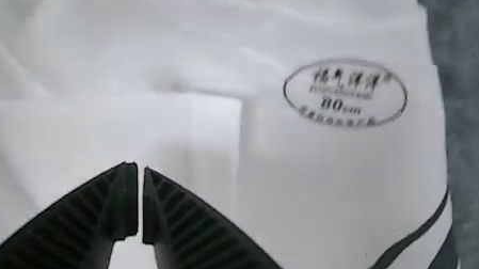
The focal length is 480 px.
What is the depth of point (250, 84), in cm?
14.7
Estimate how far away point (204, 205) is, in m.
0.115
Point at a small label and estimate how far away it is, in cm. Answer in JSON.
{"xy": [344, 93], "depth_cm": 14.7}
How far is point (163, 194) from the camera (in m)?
0.121
